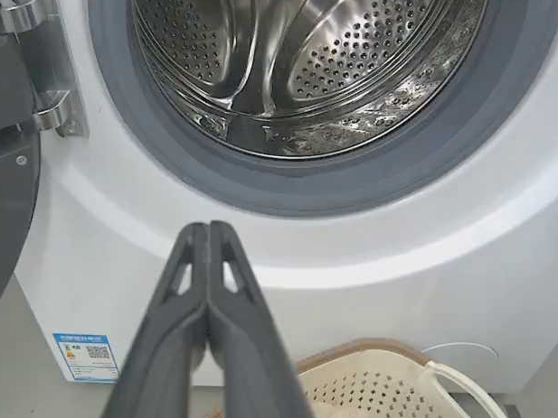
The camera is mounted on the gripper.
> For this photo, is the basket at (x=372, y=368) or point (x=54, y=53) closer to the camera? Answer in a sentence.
Between the basket at (x=372, y=368) and point (x=54, y=53), the one that comes first in depth is point (x=54, y=53).
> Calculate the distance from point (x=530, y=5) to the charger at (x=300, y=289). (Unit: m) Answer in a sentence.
The camera can't see the charger from here.
